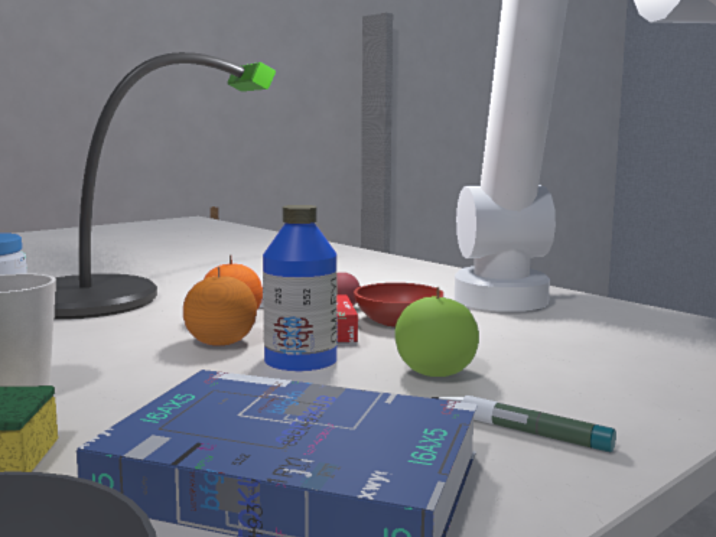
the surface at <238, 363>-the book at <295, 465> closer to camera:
the book at <295, 465>
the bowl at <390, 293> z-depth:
81 centimeters
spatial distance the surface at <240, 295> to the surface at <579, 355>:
32 centimeters
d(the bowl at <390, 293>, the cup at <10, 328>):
41 centimeters
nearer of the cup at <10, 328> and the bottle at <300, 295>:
the cup
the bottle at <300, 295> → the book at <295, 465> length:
24 centimeters
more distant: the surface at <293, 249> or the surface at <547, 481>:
the surface at <293, 249>
